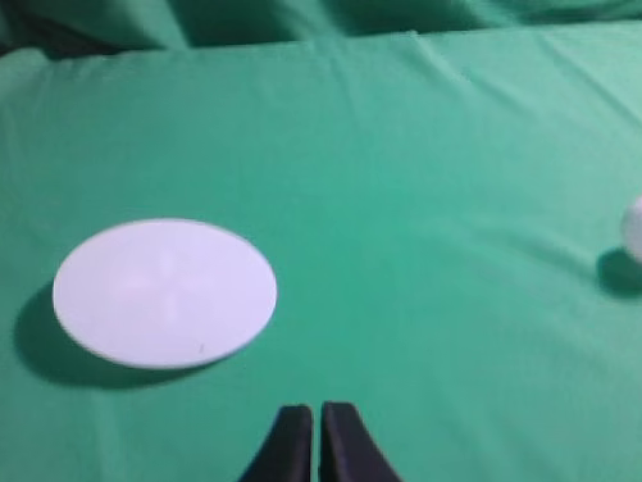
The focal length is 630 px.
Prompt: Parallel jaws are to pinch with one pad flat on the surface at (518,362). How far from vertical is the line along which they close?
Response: 0°

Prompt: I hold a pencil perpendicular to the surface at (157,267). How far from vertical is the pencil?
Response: 8°

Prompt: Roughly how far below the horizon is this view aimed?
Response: 35°

